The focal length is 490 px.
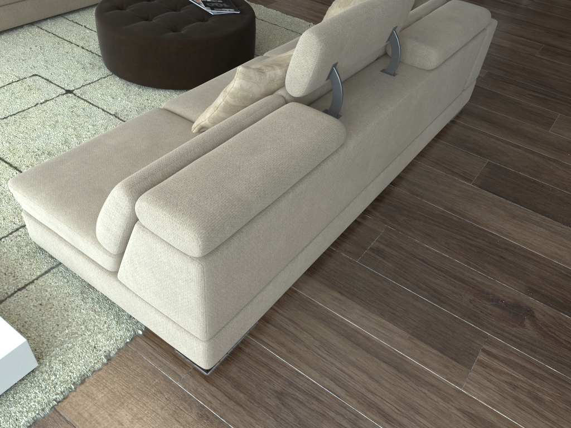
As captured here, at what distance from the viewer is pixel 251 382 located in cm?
171

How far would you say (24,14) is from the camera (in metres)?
3.60

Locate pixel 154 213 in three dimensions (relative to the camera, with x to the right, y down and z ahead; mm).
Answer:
(-354, -2, 1334)

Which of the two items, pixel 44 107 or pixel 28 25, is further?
pixel 28 25

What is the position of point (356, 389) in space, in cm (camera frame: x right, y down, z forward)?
(25, 61, 173)

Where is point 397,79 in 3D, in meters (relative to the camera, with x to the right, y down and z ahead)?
(0.51, -0.60, 2.23)

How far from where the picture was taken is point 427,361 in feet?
6.01

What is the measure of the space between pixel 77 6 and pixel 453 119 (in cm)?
301

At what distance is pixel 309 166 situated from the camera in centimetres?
159

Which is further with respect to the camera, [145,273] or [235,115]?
[235,115]

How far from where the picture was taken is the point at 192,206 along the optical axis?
1.33 metres

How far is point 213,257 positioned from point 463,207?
162 cm

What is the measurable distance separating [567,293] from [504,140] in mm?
1219

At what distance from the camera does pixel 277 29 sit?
4.01 meters

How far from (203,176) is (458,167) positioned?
1833 mm

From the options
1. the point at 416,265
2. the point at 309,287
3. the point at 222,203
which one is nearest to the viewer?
the point at 222,203

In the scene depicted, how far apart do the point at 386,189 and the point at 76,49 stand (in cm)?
241

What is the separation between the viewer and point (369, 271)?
7.03ft

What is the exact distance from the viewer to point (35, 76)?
3.15 metres

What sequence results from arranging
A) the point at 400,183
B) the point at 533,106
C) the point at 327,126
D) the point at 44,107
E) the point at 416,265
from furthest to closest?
the point at 533,106
the point at 44,107
the point at 400,183
the point at 416,265
the point at 327,126

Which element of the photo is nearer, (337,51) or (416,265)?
(337,51)

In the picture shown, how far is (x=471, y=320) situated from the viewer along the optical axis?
78.3 inches

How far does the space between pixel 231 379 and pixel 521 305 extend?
4.08ft
